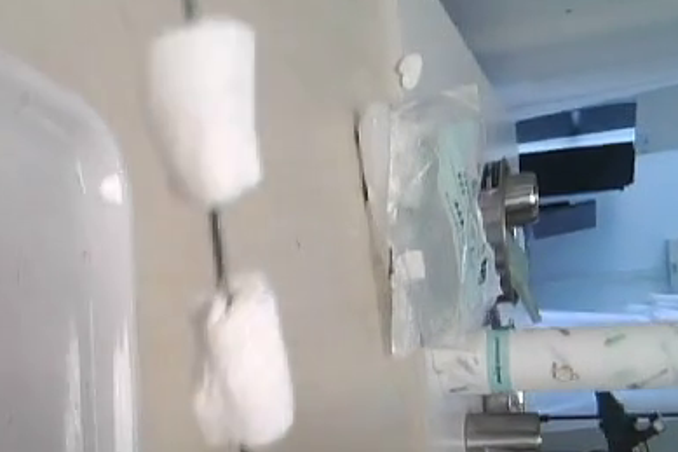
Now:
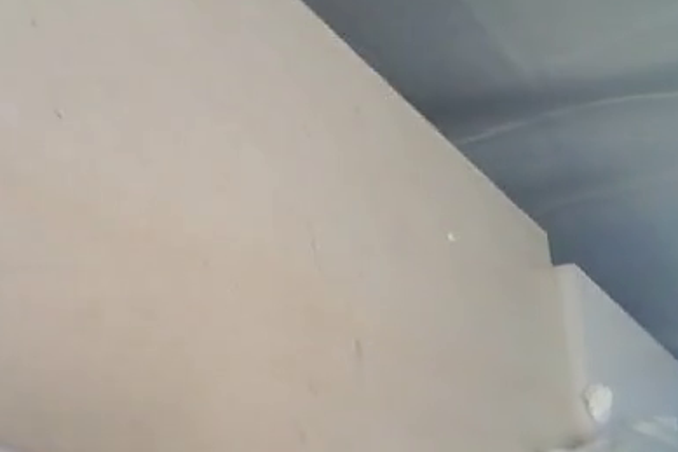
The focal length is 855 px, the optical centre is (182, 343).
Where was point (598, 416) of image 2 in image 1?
[409, 85]
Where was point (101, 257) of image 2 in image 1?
out of view
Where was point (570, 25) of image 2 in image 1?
out of view
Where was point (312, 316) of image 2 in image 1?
out of view
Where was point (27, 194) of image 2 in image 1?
out of view
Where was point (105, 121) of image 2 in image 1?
out of view
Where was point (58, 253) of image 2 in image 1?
out of view
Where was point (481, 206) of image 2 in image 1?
out of view
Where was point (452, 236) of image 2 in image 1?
out of view
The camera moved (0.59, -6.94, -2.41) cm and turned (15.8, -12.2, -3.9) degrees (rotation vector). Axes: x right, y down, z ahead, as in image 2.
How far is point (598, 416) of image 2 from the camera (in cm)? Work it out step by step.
Match in image 1: (409, 85)
Lens distortion: small
Corrected for the turn = (409, 85) rotated by (-15.8, 12.2, 3.9) degrees = (615, 341)
Shift in y = 341 - 416 = -75 px
Pixels from centre = 341 - 343 = -2 px
Depth = (focal length × move down - pixels from centre × move ahead) / shift = (855 × (-6.94) - (-2) × (-2.41)) / (-75) = (-5933.7 - 4.82) / (-75) = -5938.52 / (-75) = 79.2 cm
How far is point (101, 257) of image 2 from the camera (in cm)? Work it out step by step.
Match in image 1: out of view, so can't triangulate
Estimated depth ≈ 29.3 cm
